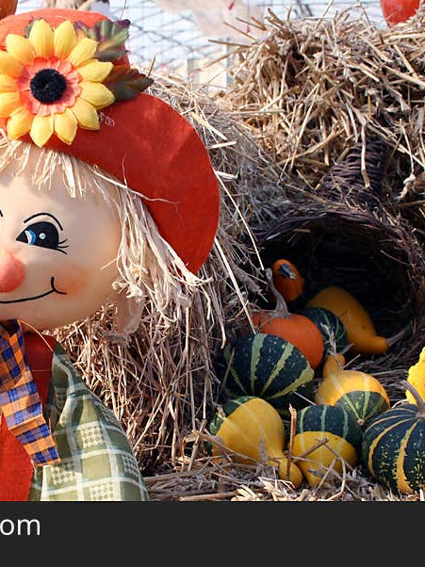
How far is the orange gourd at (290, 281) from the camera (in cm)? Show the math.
Edge pixels: (275, 261), (299, 297)
Physical size: about 13.5 cm
Size in pixels = sqrt((299 - 275)^2 + (297 - 261)^2) = 43 px
Focal length: about 860 px
Distance = focal length * physical size / size in pixels = 860 * 13.5 / 43 = 270.0 cm
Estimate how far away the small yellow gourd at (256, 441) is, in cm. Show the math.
Edge pixels: (211, 439), (302, 475)
Physical size: about 23.4 cm
Size in pixels = sqrt((302 - 211)^2 + (475 - 439)^2) = 98 px
Distance = focal length * physical size / size in pixels = 860 * 23.4 / 98 = 205.3 cm
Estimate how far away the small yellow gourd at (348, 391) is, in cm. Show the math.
Edge pixels: (322, 371), (390, 406)
Physical size: about 19.9 cm
Size in pixels = sqrt((390 - 322)^2 + (406 - 371)^2) = 76 px
Distance = focal length * physical size / size in pixels = 860 * 19.9 / 76 = 225.2 cm
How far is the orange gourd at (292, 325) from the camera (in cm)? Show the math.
Edge pixels: (268, 269), (315, 369)
Physical size: about 31.9 cm
Size in pixels = sqrt((315 - 268)^2 + (369 - 269)^2) = 110 px
Distance = focal length * physical size / size in pixels = 860 * 31.9 / 110 = 249.4 cm
